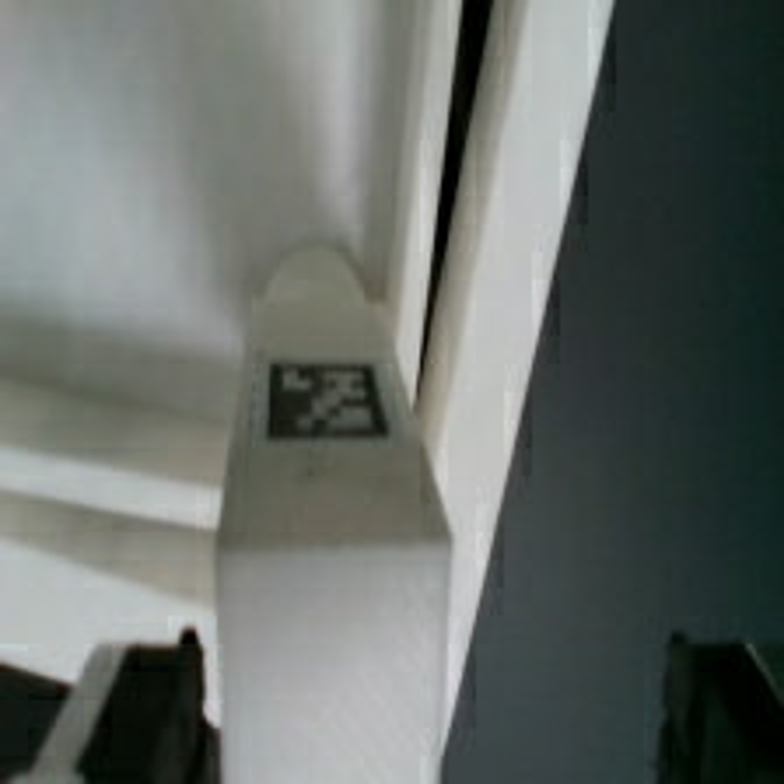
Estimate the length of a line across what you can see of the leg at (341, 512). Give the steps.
Real span ~ 3.1 cm
Edge pixels: (222, 512), (442, 512)
Span in the image = 442 - 222 = 220 px
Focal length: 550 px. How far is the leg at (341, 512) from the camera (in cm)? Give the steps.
Depth = focal length * real span / span in the image = 550 * 3.1 / 220 = 7.8 cm
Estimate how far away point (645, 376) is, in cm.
18.8
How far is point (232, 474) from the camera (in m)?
0.081
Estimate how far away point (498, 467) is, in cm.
15.2
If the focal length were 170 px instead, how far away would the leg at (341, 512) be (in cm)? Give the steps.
Depth = focal length * real span / span in the image = 170 * 3.1 / 220 = 2.4 cm
